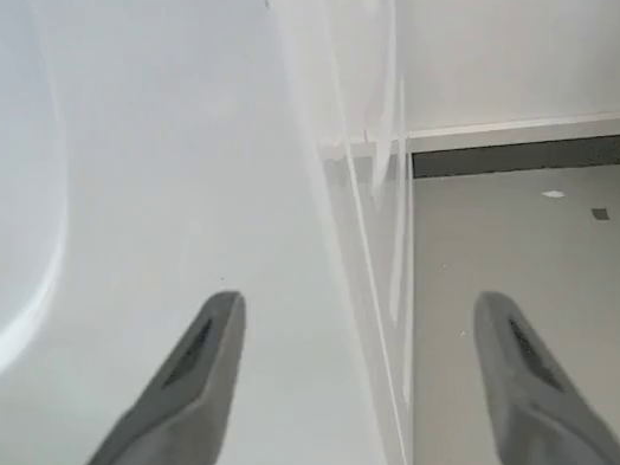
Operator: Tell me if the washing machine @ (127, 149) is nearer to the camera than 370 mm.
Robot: Yes.
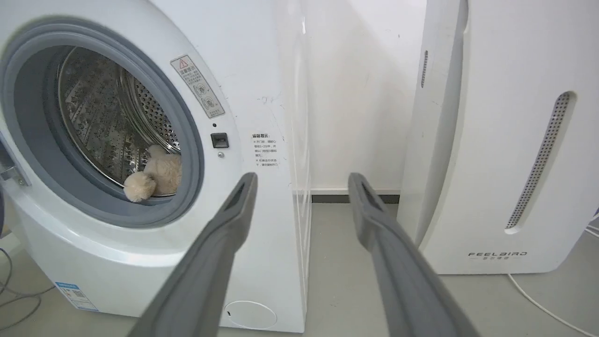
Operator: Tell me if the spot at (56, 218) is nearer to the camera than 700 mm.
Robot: Yes.
